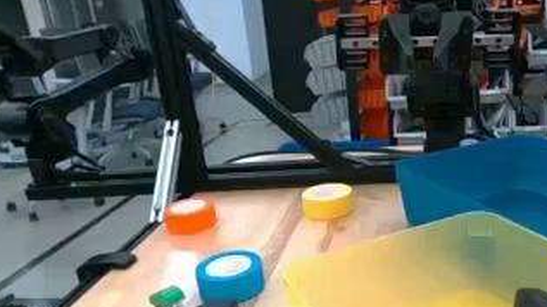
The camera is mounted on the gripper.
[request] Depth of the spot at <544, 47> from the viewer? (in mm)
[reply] Around 2145 mm.
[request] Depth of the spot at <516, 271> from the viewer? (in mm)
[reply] Around 411 mm.
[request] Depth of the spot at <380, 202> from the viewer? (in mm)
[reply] Around 683 mm.
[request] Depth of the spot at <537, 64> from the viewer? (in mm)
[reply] Around 2149 mm.
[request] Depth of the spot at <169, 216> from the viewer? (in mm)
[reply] Around 682 mm.
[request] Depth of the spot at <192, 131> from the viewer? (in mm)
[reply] Around 806 mm.
